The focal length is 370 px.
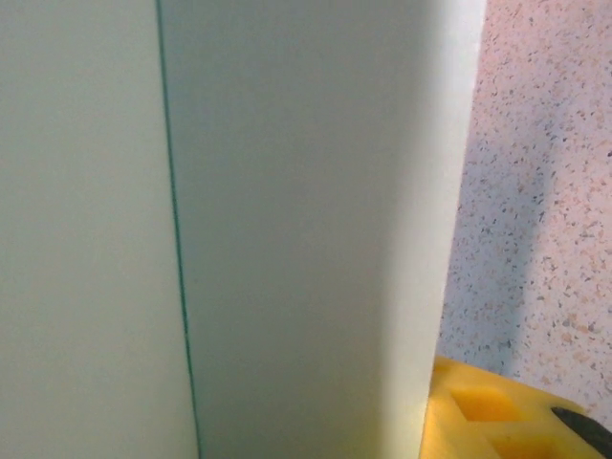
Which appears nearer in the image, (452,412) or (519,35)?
(452,412)

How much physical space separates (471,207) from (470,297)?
0.058 meters

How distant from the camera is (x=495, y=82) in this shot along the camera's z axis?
0.812 ft

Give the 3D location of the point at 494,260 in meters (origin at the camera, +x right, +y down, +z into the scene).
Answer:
(0.101, 0.017, 0.199)

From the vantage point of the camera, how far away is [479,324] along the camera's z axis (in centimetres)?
19.3

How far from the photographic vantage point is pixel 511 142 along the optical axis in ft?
0.715

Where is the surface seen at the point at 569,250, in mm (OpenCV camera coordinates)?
(119, 9, 166)

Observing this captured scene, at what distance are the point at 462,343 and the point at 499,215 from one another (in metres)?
0.074

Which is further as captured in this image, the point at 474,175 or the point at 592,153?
the point at 474,175

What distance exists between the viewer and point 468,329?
19.8 centimetres

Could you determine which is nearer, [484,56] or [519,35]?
[519,35]

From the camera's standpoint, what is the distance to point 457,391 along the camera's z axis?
2.72 inches

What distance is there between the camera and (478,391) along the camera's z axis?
69mm

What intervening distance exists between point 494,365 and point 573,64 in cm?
16.5

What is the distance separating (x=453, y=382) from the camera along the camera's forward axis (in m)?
0.071

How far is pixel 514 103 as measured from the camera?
0.741ft

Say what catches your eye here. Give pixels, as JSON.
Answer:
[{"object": "paper box", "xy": [288, 230]}]

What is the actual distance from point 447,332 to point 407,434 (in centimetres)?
16.2
